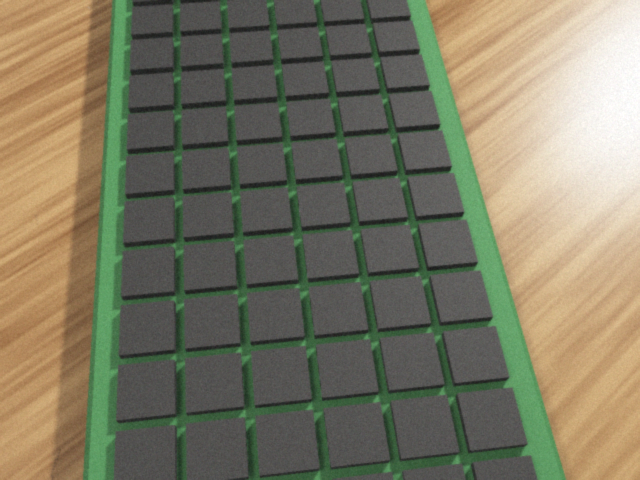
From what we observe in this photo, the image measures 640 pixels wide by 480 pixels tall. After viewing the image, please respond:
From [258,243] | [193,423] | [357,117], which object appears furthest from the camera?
[357,117]

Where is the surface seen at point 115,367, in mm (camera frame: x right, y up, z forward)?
(-59, -37, 195)

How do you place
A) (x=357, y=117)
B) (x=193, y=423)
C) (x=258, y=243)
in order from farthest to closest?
(x=357, y=117)
(x=258, y=243)
(x=193, y=423)

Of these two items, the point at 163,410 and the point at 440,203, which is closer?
the point at 163,410

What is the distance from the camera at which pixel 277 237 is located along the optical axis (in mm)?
215

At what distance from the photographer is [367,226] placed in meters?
0.221

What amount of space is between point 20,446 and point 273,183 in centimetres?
11.2

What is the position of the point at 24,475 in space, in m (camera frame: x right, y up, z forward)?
(-0.085, -0.068, 0.193)

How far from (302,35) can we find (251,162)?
6.5 cm

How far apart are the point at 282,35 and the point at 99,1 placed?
93 millimetres

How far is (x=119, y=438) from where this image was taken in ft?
0.596

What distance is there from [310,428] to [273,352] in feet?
0.080

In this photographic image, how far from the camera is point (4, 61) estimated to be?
27.7 cm

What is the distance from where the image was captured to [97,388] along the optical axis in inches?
7.55

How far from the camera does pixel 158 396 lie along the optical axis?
0.188 meters

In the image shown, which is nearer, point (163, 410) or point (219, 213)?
point (163, 410)

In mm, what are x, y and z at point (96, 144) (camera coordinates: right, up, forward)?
(-85, 36, 255)

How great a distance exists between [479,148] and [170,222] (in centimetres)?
12.0

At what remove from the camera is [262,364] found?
0.193 metres

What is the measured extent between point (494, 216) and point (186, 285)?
0.366 ft

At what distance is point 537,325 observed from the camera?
0.719ft

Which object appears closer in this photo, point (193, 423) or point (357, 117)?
point (193, 423)

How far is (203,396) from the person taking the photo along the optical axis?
0.617ft
